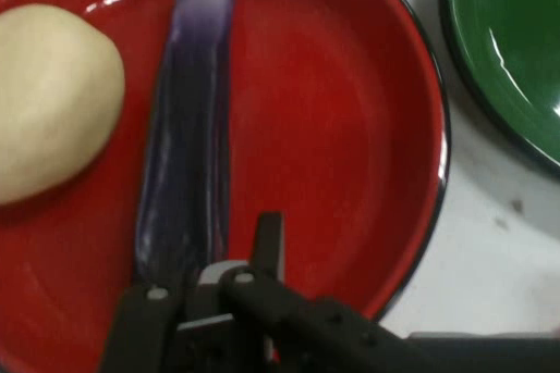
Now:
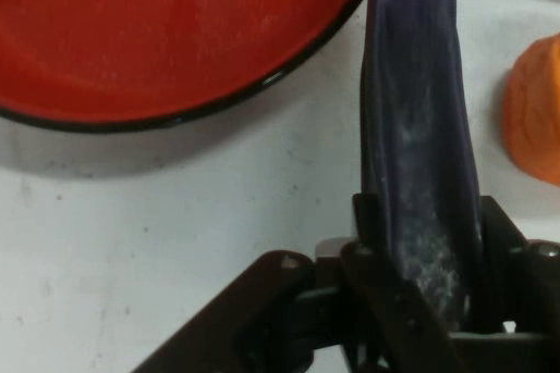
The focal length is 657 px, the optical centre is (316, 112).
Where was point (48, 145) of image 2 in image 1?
out of view
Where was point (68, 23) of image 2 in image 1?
[111, 273]
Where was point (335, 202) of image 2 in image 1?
out of view
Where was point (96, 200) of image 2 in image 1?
out of view
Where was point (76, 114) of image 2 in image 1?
out of view
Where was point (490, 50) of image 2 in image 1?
[536, 307]
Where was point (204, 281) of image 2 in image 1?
out of view
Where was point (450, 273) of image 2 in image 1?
out of view
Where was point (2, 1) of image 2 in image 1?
[44, 248]
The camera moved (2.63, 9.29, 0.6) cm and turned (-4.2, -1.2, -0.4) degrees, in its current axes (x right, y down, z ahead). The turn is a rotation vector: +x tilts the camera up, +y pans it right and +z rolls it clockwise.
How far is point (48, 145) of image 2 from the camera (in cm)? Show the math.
In image 1: out of view, so can't triangulate
Depth ≈ 28.9 cm
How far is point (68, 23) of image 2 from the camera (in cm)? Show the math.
In image 1: (111, 273)
Lens distortion: small
Corrected for the turn = (111, 273) rotated by (4.2, 1.2, 0.4) degrees = (128, 221)
Parallax in y = 221 − 23 = 198 px
Pixels from centre = 221 − 112 = 109 px
Depth = (focal length × move down − pixels from centre × move ahead) ÷ parallax = (657 × 9.29 − 109 × 0.6) ÷ 198 = (6103.53 − 65.4) ÷ 198 = 6038.13 ÷ 198 = 30.5 cm
